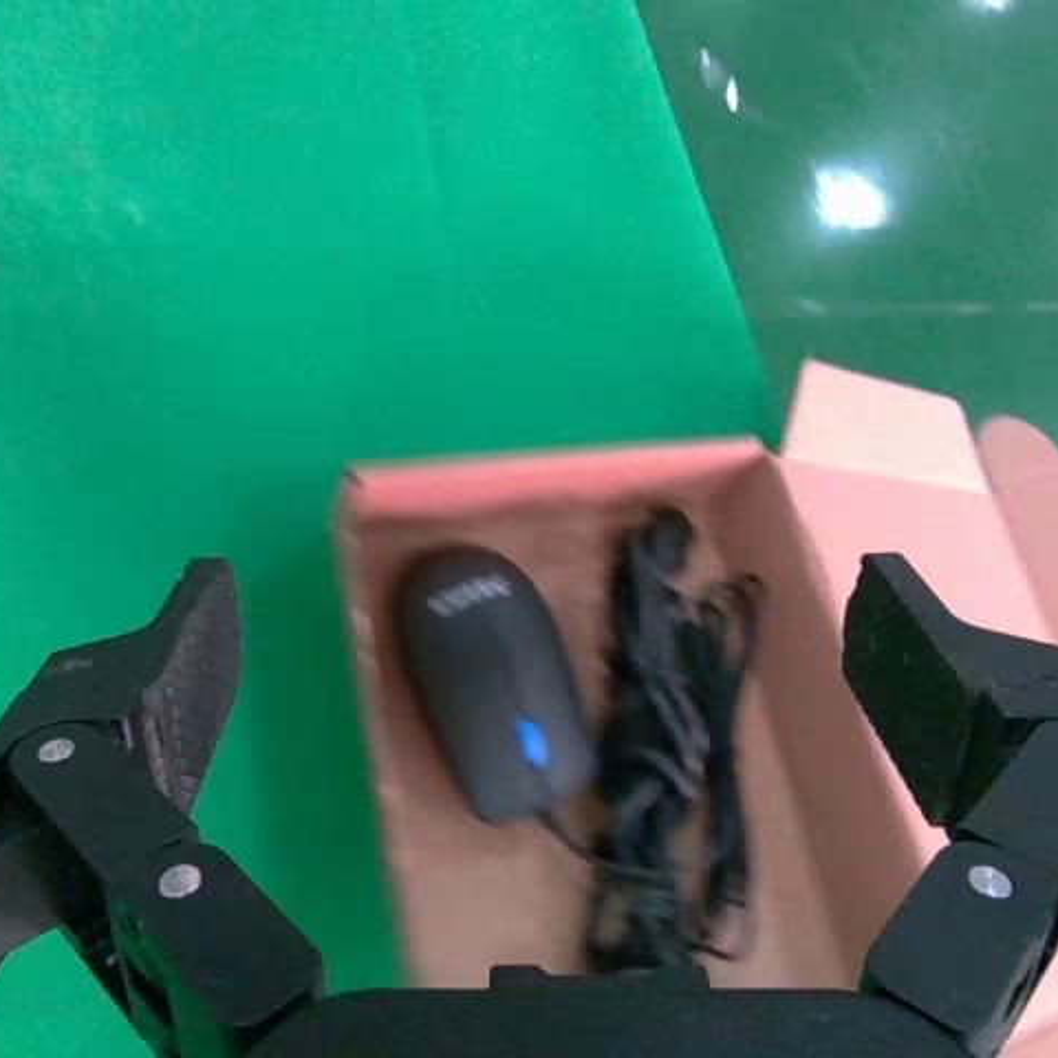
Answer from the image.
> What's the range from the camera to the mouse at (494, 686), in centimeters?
The mouse at (494, 686) sits about 32.0 centimeters away.
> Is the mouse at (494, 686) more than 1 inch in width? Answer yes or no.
yes
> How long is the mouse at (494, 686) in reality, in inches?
Roughly 3.9 inches.
